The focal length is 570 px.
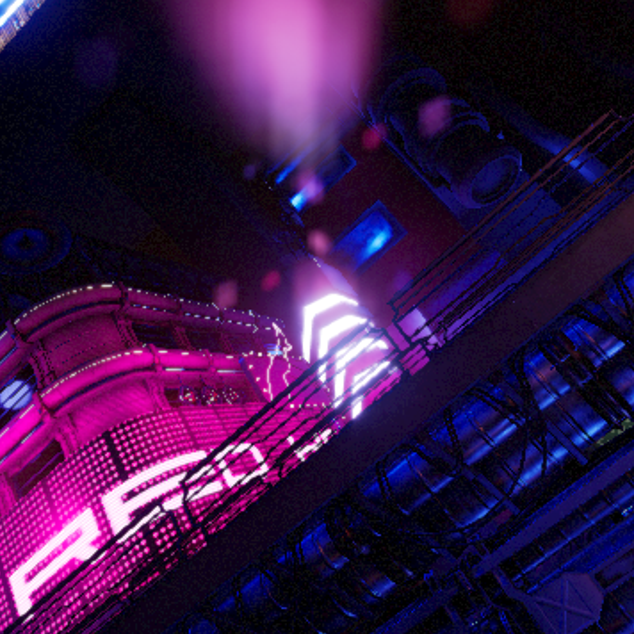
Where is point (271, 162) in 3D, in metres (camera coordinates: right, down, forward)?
(-5.58, -18.92, 67.14)

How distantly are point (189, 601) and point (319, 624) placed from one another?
9.19 ft

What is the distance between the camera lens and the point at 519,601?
34.3 feet

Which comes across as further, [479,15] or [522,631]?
[479,15]

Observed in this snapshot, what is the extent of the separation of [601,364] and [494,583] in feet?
14.3

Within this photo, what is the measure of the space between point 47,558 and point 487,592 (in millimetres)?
22226

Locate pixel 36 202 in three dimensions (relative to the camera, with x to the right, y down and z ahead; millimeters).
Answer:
(-32865, -13646, 65181)

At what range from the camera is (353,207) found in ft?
202

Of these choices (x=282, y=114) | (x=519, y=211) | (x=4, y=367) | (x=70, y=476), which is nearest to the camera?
(x=70, y=476)

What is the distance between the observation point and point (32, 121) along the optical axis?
5743 cm

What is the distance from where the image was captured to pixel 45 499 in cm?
2711

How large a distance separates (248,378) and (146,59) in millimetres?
38987

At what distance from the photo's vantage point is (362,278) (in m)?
60.3

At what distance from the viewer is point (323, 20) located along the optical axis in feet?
181

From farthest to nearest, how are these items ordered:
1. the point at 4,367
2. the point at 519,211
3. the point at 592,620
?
the point at 519,211
the point at 4,367
the point at 592,620

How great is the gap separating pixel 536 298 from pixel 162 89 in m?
62.1

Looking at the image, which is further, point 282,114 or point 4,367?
point 282,114

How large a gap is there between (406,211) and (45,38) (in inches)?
1677

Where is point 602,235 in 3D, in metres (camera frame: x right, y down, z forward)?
(4.30, -1.26, 8.51)

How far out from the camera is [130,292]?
3439cm

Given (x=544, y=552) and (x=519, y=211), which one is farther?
(x=519, y=211)

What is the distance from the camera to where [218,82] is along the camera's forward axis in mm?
64929

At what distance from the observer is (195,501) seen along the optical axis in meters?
26.7
